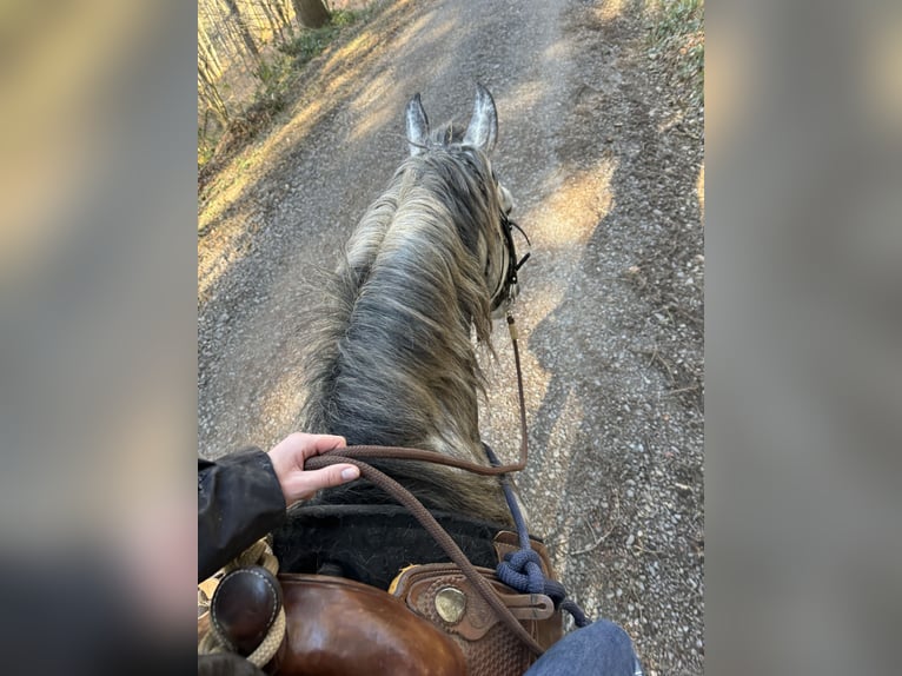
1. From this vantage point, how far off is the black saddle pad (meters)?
1.07m
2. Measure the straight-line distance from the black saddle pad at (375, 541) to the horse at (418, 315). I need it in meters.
0.48m
